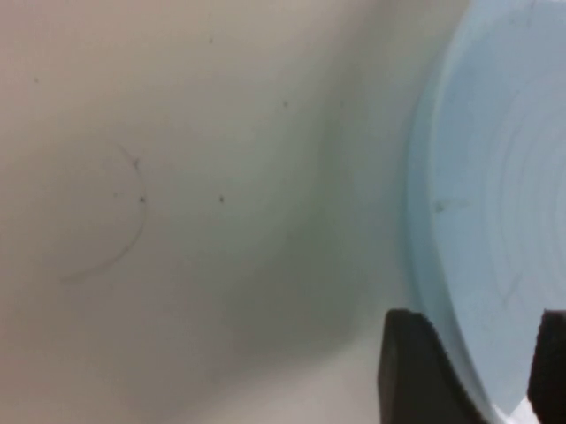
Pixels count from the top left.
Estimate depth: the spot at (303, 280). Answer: 5.7in
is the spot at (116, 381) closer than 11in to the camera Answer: yes
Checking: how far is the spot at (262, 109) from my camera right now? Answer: 5.9in
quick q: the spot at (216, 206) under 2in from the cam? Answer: no
